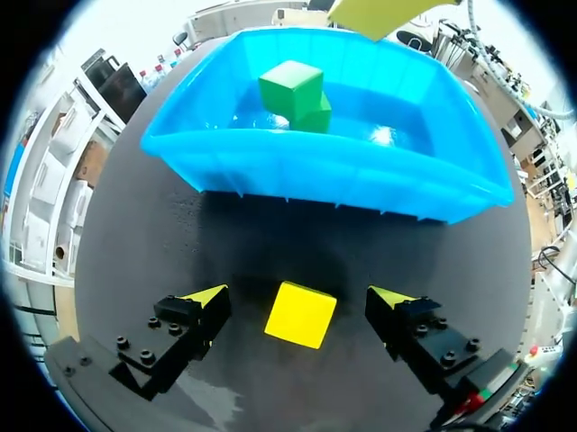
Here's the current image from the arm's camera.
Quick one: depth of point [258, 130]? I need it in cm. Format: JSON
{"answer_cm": 6.7}
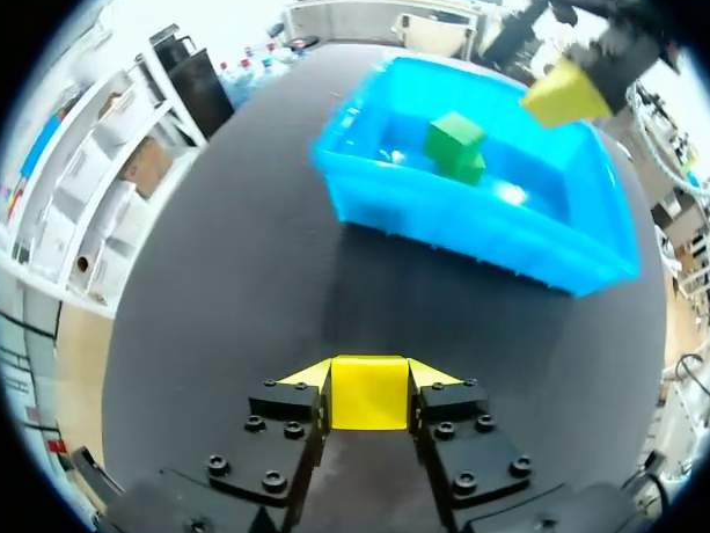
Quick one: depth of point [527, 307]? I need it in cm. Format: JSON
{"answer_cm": 15.1}
